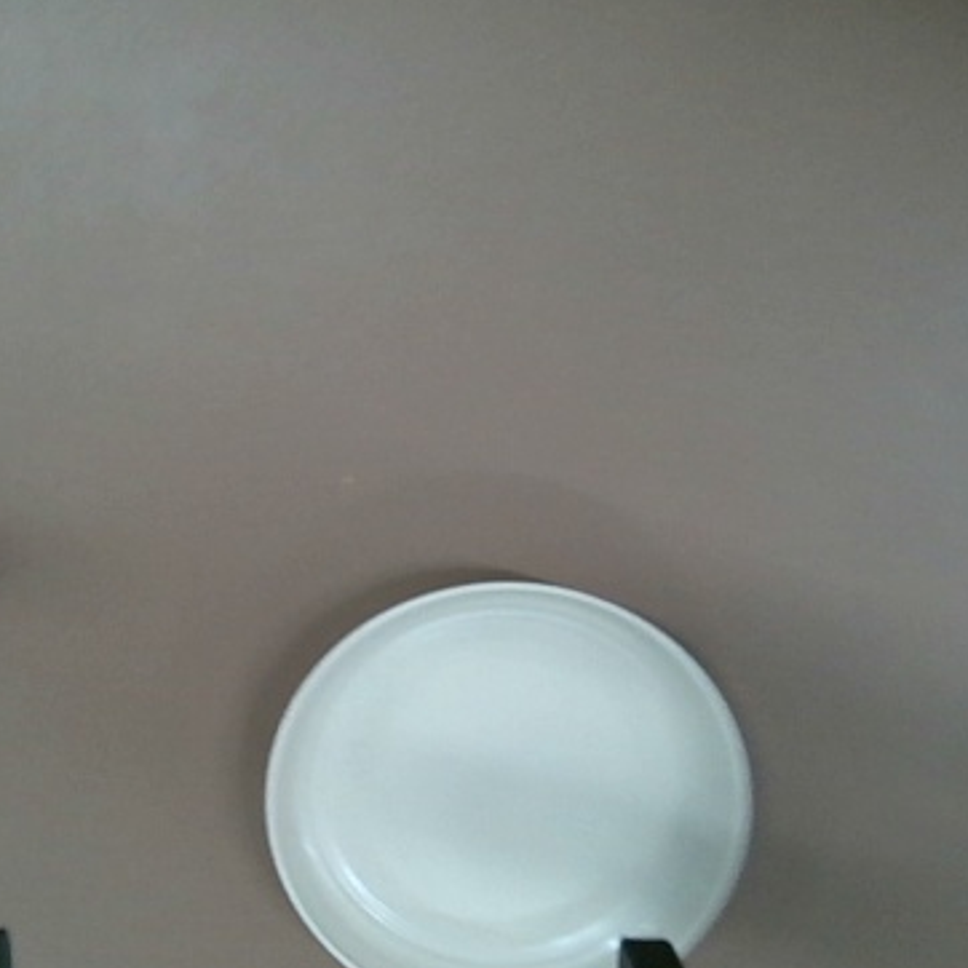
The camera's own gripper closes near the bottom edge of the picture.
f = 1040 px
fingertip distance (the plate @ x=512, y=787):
29.1 centimeters
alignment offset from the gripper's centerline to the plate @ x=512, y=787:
6.5 centimeters to the right; 6.0 centimeters down
